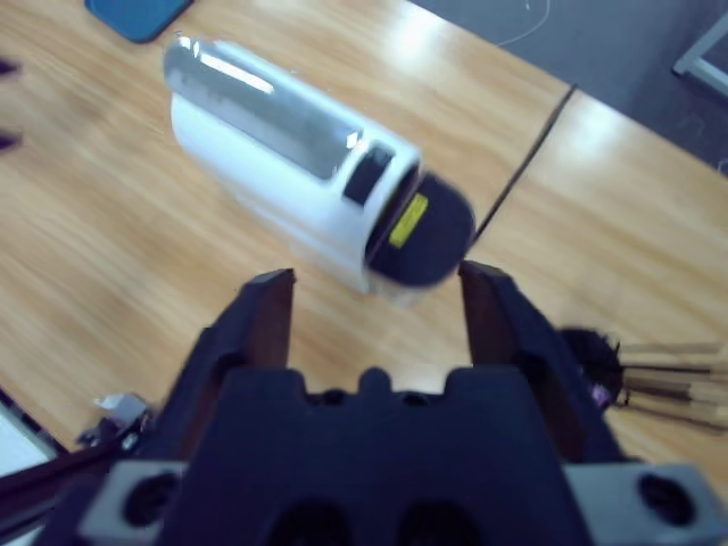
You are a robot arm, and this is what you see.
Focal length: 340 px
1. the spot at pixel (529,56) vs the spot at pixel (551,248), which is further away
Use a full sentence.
Measured from the camera, the farther of the spot at pixel (529,56) and the spot at pixel (551,248) is the spot at pixel (529,56).
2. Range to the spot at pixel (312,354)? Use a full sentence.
The distance between the camera and the spot at pixel (312,354) comes out to 0.443 m.
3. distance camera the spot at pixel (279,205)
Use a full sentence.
The spot at pixel (279,205) is at a depth of 0.285 m.
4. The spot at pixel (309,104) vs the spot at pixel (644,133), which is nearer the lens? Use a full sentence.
Of the spot at pixel (309,104) and the spot at pixel (644,133), nearest the camera position is the spot at pixel (309,104).
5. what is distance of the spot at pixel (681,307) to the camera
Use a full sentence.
The spot at pixel (681,307) sits 0.444 m from the camera.
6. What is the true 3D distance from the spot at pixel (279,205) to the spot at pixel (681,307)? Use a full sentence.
The estimated distance from the spot at pixel (681,307) to the spot at pixel (279,205) is 0.525 m.
